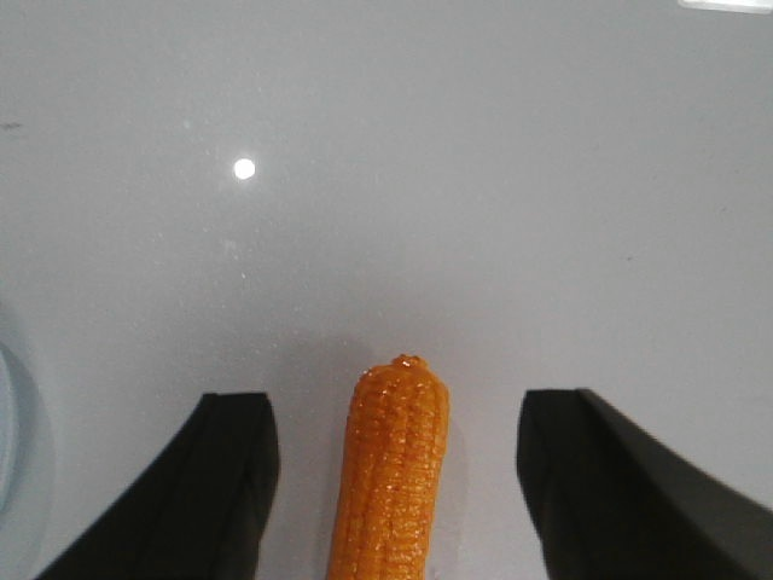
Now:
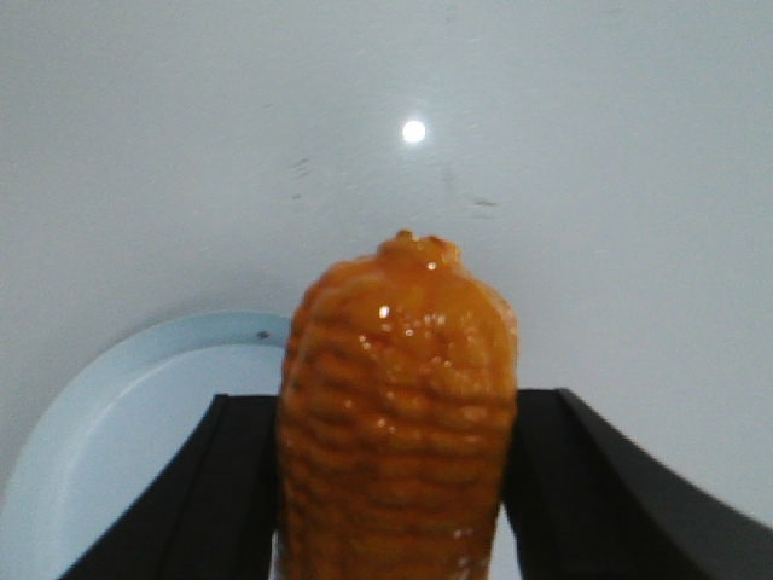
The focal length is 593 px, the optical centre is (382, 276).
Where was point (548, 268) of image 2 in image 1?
[67, 164]
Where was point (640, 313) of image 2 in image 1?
[149, 169]
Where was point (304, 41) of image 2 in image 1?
out of view
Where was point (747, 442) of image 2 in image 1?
[253, 228]
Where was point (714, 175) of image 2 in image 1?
[183, 51]
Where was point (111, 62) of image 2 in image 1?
out of view
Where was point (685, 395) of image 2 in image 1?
[198, 213]
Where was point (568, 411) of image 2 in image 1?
on the gripper
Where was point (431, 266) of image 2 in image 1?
moved
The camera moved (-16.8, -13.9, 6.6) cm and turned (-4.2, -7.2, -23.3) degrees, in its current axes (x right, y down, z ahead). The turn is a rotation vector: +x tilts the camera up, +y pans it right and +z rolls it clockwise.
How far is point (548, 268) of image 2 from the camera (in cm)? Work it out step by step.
In image 1: (67, 164)
Lens distortion: small
Corrected for the turn = (67, 164) rotated by (4.2, 7.2, 23.3) degrees = (224, 28)
Parallax in x = 224 - 548 = -324 px
Pixels from centre = 224 - 382 = -158 px
Depth = (focal length * move right - pixels from centre * move ahead) / parallax = (593 * (-16.8) - (-158) * 6.6) / (-324) = (-9962.4 - (-1042.8)) / (-324) = -8919.6 / (-324) = 27.5 cm
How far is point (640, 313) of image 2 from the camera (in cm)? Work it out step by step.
In image 1: (149, 169)
Lens distortion: small
Corrected for the turn = (149, 169) rotated by (4.2, 7.2, 23.3) degrees = (294, 61)
Parallax in x = 294 - 640 = -346 px
Pixels from centre = 294 - 382 = -88 px
Depth = (focal length * move right - pixels from centre * move ahead) / parallax = (593 * (-16.8) - (-88) * 6.6) / (-346) = (-9962.4 - (-580.8)) / (-346) = -9381.6 / (-346) = 27.1 cm
